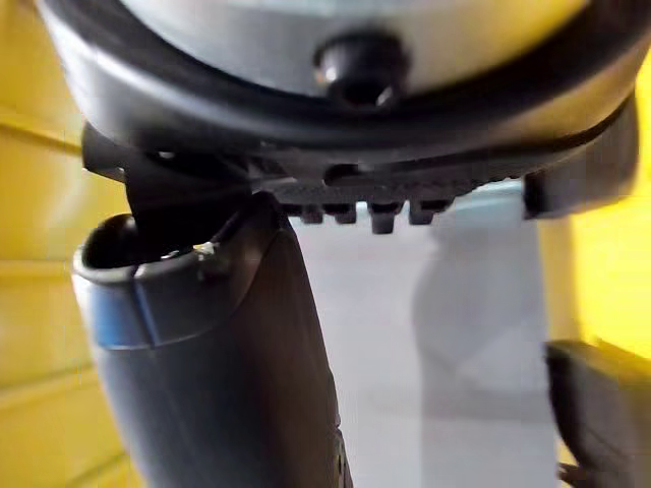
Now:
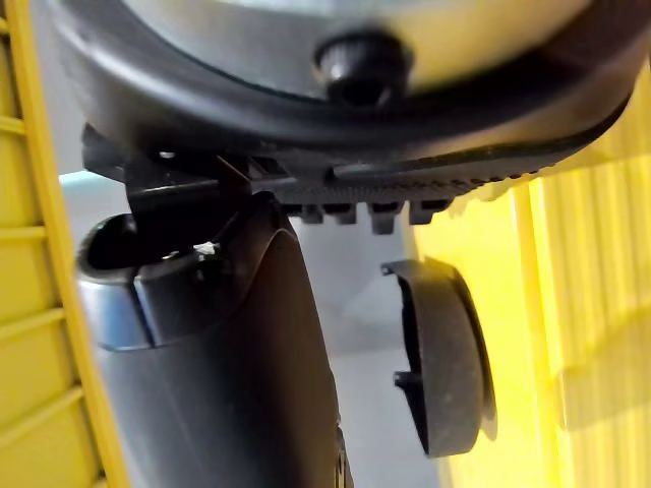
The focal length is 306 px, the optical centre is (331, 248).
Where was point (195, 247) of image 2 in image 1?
on the gripper
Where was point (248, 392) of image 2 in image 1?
on the gripper
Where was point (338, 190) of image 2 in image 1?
on the gripper
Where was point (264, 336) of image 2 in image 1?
on the gripper
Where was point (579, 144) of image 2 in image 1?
on the gripper
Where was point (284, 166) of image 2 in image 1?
on the gripper
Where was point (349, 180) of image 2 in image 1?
on the gripper
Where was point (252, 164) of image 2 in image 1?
on the gripper
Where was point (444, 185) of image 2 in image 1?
on the gripper
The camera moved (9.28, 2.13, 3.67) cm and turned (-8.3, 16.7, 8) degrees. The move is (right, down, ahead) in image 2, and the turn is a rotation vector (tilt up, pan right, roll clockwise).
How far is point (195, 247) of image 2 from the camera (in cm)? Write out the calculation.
Match in image 1: it moves with the camera, so can't triangulate
Estimated depth ≈ 5.2 cm
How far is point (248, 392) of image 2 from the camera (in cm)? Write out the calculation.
Match in image 1: it moves with the camera, so can't triangulate
Estimated depth ≈ 5.9 cm
